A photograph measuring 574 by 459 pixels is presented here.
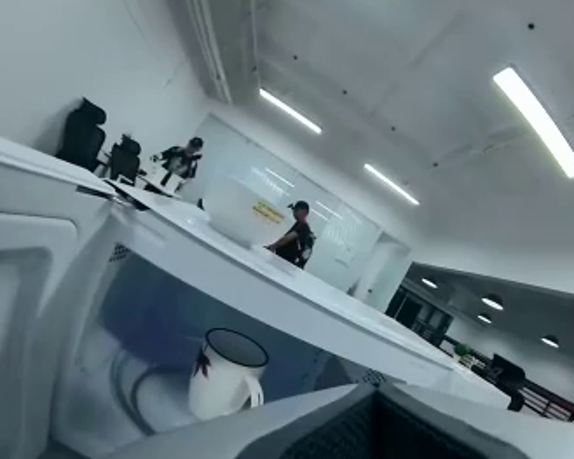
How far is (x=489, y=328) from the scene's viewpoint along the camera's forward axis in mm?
4068

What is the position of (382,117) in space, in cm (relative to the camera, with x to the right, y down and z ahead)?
(155.9, -199.3, 424.9)

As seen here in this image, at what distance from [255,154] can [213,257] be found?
218.54 inches

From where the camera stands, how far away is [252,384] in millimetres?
259

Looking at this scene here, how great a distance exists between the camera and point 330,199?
540.9 cm

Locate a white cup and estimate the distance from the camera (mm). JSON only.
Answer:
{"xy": [229, 376], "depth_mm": 257}

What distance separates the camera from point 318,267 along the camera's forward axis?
5.147m

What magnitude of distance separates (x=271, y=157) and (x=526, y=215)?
475.6 centimetres

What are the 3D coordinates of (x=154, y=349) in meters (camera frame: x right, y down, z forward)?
(-0.186, 0.154, 0.340)

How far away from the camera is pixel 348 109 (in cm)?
465.9

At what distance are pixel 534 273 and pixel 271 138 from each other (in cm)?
528.3

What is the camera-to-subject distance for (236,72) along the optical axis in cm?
497.4

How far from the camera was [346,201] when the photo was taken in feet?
17.620

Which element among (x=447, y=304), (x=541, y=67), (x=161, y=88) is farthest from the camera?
(x=447, y=304)

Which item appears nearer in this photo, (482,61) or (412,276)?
(482,61)

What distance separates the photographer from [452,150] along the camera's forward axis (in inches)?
143.23

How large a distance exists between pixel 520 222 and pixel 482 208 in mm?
967

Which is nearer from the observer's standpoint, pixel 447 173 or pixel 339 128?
pixel 447 173
